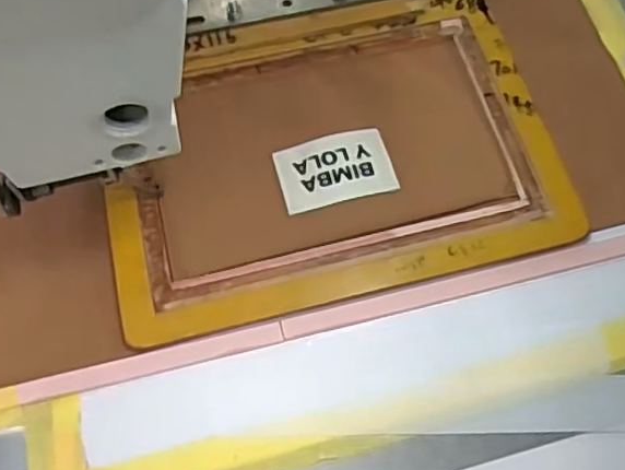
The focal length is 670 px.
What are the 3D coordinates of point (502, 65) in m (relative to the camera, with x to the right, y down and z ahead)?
(0.106, -0.095, 0.374)

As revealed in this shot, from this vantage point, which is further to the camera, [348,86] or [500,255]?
[348,86]

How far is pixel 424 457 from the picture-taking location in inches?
11.32

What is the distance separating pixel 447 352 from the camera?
30.6 cm

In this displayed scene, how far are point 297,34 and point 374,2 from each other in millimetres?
49

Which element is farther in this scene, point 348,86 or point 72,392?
point 348,86

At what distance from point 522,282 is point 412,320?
0.058m

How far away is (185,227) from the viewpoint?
0.337 metres

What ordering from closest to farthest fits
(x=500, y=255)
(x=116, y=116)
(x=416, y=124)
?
(x=116, y=116) < (x=500, y=255) < (x=416, y=124)

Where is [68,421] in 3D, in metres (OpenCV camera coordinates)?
(-0.107, 0.082, 0.299)

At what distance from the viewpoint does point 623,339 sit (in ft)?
1.018

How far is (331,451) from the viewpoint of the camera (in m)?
0.291

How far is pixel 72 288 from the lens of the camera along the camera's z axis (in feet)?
1.049

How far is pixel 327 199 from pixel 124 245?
0.102 m

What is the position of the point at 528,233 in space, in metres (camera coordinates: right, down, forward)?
(0.107, -0.001, 0.329)

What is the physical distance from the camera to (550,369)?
1.005ft

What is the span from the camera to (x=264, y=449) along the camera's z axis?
0.963 feet

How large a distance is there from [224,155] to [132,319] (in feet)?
0.318

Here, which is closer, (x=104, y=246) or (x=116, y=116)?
(x=116, y=116)

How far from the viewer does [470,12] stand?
1.273 ft

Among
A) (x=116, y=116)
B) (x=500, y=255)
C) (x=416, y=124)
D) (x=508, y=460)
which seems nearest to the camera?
(x=116, y=116)

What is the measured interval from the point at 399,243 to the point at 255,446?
117mm

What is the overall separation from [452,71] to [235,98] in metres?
0.122
